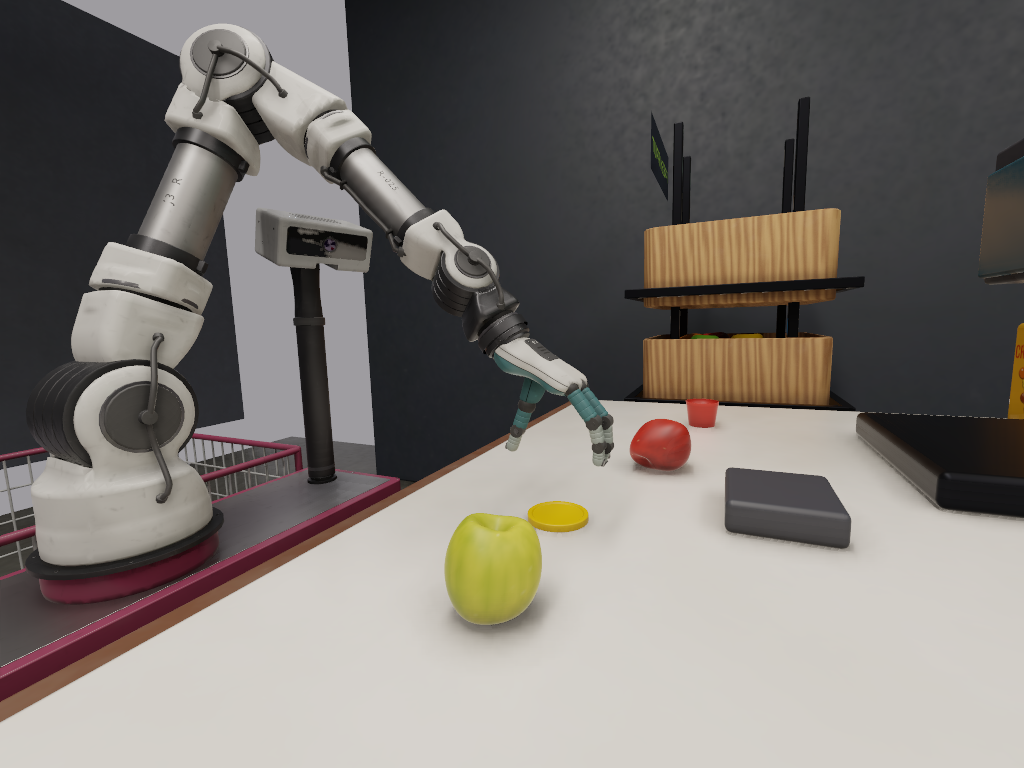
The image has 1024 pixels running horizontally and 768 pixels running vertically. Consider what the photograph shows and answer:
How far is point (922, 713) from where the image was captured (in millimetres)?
284

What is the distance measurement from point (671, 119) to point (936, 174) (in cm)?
115.8

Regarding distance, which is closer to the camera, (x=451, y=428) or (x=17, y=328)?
(x=451, y=428)

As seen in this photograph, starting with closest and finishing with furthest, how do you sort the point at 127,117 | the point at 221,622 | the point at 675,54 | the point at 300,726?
1. the point at 300,726
2. the point at 221,622
3. the point at 675,54
4. the point at 127,117

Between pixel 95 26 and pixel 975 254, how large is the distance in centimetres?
712.3

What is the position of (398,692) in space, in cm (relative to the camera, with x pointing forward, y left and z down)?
(31.2, 7.7, 20.9)

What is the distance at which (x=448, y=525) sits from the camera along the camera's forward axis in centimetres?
57.1

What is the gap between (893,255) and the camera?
2049 millimetres

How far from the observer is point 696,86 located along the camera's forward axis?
228.4cm

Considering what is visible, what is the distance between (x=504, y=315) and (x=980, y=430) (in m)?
0.82

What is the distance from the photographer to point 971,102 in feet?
6.17

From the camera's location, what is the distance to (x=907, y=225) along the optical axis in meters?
2.02

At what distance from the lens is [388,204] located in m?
0.56

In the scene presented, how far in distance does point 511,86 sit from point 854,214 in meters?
1.92

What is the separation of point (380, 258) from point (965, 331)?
319.1 cm

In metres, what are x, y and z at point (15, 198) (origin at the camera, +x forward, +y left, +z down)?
(4.004, 4.311, -1.611)

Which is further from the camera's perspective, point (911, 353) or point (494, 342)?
point (911, 353)

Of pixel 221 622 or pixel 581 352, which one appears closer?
pixel 221 622

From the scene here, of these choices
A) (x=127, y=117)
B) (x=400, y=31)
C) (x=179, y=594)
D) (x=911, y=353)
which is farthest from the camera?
(x=127, y=117)

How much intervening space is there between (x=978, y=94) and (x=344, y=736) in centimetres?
290.4

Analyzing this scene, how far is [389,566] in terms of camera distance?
0.48 meters

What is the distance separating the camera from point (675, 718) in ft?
0.94

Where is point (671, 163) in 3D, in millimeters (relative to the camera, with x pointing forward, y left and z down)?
(2375, -821, -1136)
